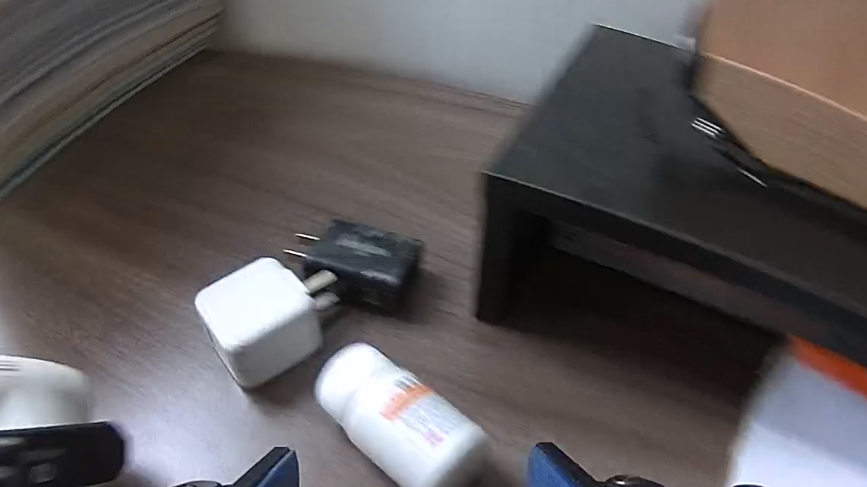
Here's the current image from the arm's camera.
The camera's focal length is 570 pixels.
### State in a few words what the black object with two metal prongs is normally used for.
Charging devices from a wall outlet

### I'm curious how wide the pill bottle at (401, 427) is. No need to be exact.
3 centimeters.

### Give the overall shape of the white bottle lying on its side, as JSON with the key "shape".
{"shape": "cylinder"}

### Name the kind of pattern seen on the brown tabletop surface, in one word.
Woodgrain

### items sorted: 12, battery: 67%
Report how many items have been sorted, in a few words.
12 items

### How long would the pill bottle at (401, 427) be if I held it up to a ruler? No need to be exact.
6 centimeters.

